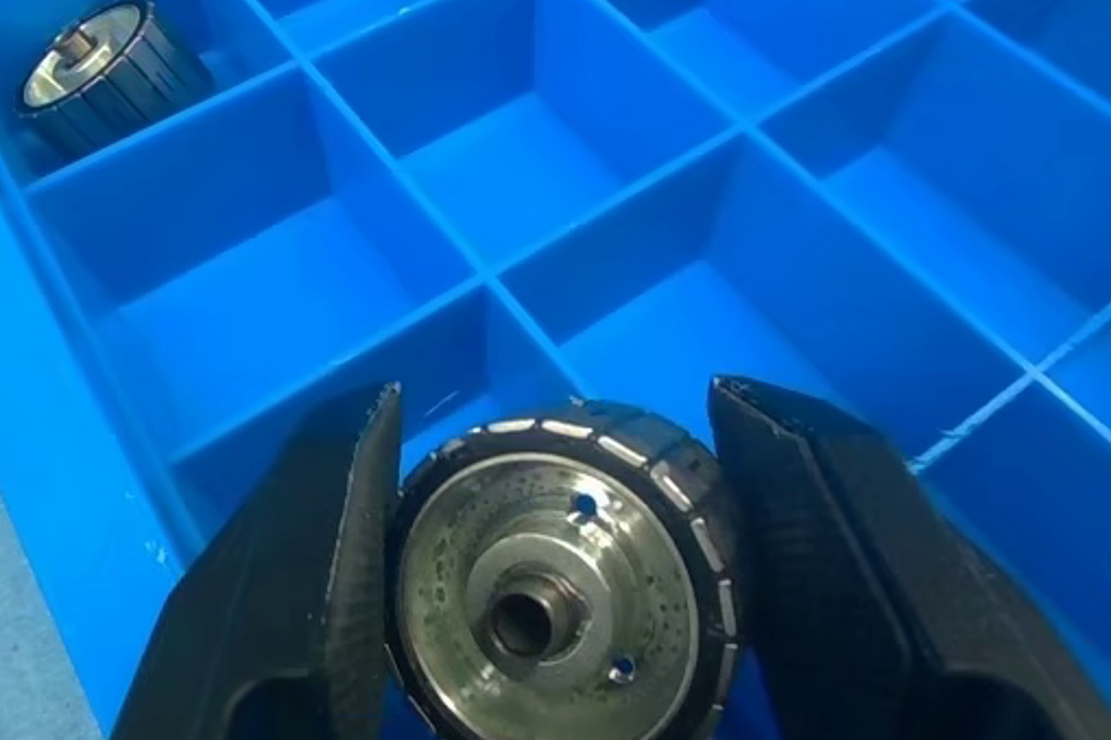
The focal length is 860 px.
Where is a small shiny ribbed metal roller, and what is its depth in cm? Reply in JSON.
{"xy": [118, 73], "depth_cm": 16.1}
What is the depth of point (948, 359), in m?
0.121
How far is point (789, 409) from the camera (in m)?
0.088
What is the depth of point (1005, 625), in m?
0.061
